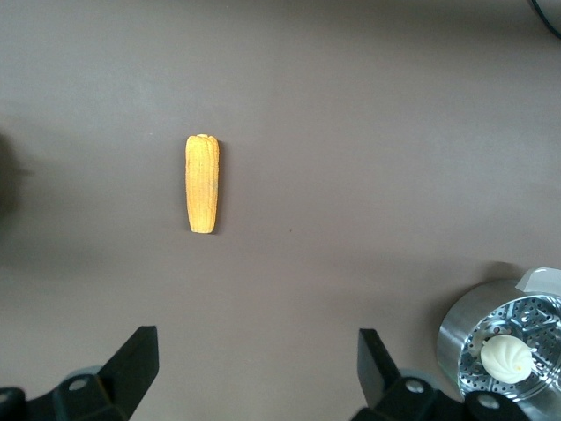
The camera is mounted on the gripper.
Q1. How far away does the white bun @ (508, 355) sit from the point where this was shot? Give it in cm. A rough figure will do.
A1. 56 centimeters

Q2. camera to pixel (347, 49) distance pls
Give it in cm. A rough figure will do.
A2. 54 centimeters

Q3. What distance separates pixel (23, 105) from the camera? Give it in cm. A rough figure will do.
A3. 55 centimeters

Q4. Give me the range from the camera to pixel (430, 29). Give it in cm. A rough figure will do.
A4. 53 centimeters

Q5. What's the depth to pixel (287, 389)? Give it in cm. A rough figure will do.
A5. 62 centimeters

Q6. Check: pixel (298, 178) nearer than 80 centimeters to camera? Write 1 for yes and 0 for no.
A6. 1

Q7. What distance is pixel (484, 197) from the camera at? Give it in cm. A rough figure will do.
A7. 57 centimeters

Q8. Determine the distance from the white bun @ (508, 355) to pixel (23, 105). Give it in cm. A rough figure will do.
A8. 90 centimeters

